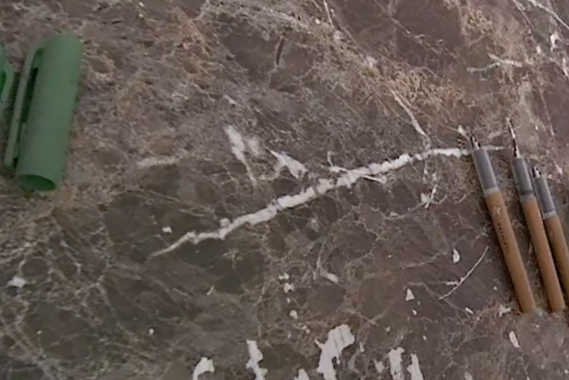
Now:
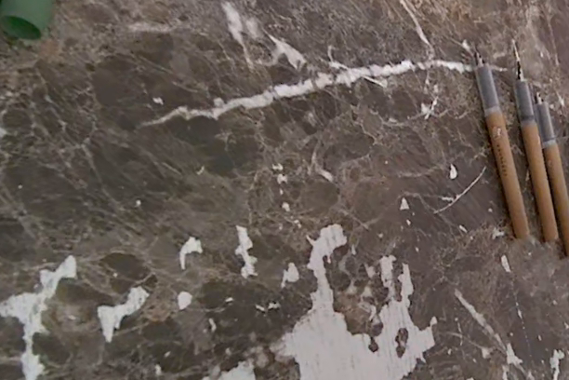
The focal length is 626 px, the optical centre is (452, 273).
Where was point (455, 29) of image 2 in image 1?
[449, 116]
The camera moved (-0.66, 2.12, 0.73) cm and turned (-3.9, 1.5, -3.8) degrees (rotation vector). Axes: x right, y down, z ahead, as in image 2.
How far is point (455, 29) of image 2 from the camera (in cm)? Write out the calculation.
Same point in image 1: (449, 116)
Lens distortion: small, but non-square pixels can throw off triangulation
Depth by eye ~ 40.4 cm
